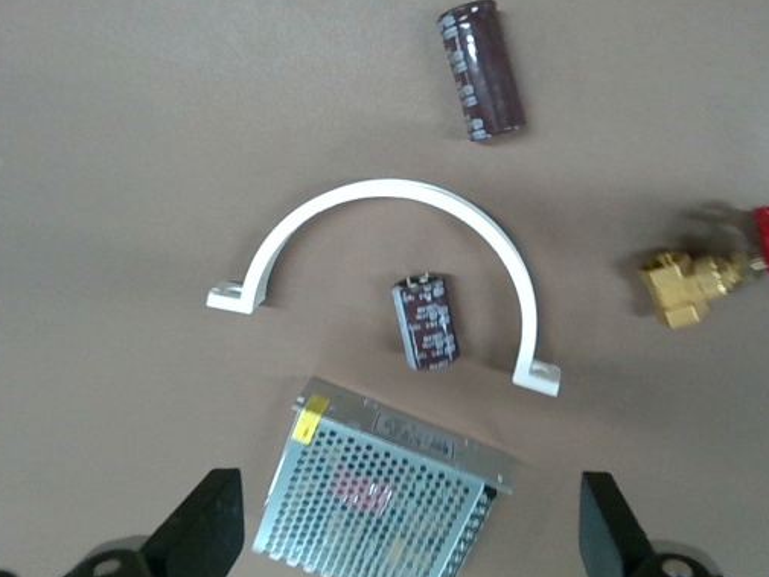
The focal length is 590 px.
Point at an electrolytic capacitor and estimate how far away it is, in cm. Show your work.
Location: (480, 72)
Edge pixels: (464, 5), (499, 135)
Size in the image = √((499 - 464)² + (135 - 5)²) = 135 px
Physical size ≈ 6.2 cm
Depth = focal length × physical size / size in the image = 590 × 6.2 / 135 = 27.1 cm
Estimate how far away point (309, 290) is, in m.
0.339
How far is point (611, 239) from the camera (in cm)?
32.1
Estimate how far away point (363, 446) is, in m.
0.325
